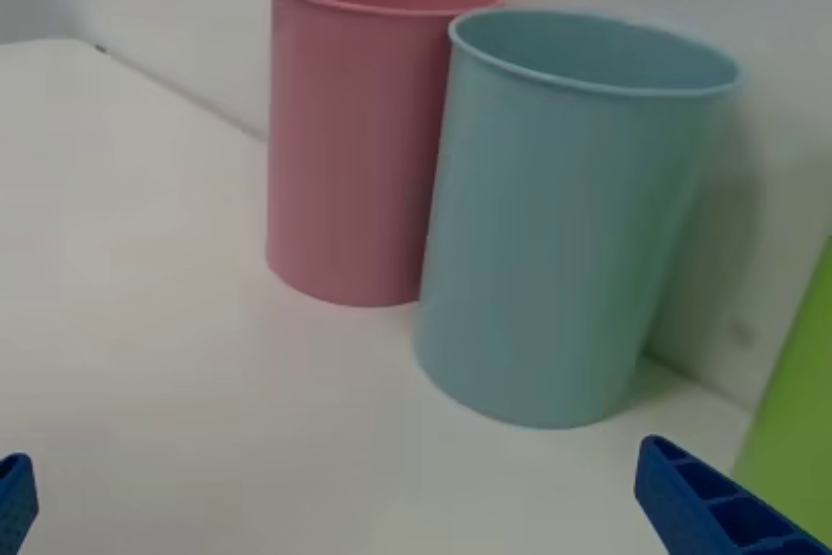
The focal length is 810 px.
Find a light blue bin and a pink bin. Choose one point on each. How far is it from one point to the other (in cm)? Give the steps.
Light blue bin: at (566, 218), depth ≈ 42.8 cm
Pink bin: at (363, 130), depth ≈ 52.9 cm
Difference in the image plane ≈ 12.0 cm
Depth difference = 52.9 - 42.8 = 10.1 cm
Total distance = √(difference in the image plane² + depth difference²) = √(12.0² + 10.1²) = 15.7 cm
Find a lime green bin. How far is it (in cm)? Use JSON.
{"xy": [802, 400], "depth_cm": 36.4}
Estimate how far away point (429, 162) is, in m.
0.55
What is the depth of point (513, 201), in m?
0.44
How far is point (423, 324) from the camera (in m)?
0.54
